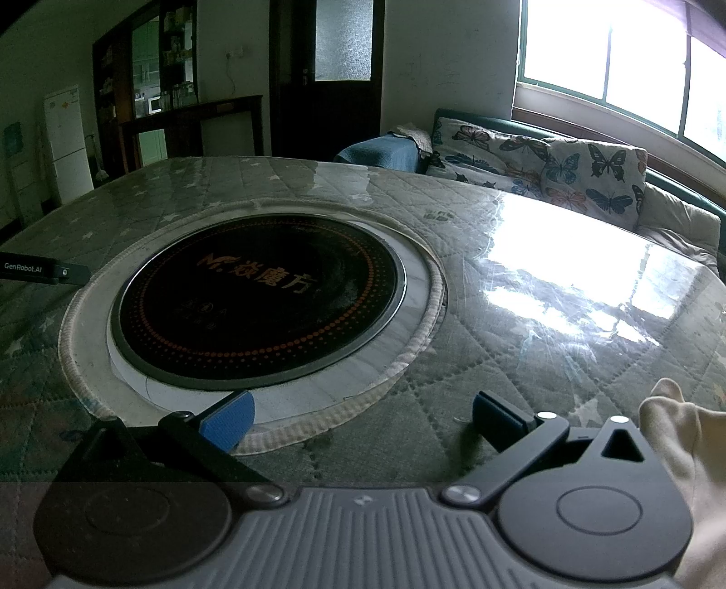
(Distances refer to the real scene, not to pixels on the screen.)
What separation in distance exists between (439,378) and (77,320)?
0.873 ft

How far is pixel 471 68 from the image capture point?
1404 millimetres

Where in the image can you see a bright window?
[613,55]

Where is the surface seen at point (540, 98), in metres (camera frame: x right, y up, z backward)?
(1.207, 1.464, -1.721)

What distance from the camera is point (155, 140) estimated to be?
110.59 inches

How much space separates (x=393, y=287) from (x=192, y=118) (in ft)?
6.473

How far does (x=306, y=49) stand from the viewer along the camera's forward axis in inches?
73.47

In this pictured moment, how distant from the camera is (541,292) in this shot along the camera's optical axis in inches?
9.22

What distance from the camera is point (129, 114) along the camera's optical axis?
2.923 meters

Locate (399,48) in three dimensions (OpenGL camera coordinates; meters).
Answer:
(0.205, 1.506, -1.475)

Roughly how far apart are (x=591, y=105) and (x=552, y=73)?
36.6cm

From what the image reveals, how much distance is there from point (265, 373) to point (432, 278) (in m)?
0.138

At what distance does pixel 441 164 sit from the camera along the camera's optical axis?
1418 millimetres

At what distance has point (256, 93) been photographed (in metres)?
1.968

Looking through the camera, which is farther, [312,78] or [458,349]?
[312,78]

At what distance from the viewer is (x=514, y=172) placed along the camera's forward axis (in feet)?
4.553

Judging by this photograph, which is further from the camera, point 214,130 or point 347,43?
point 214,130

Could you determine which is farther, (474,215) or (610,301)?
(474,215)
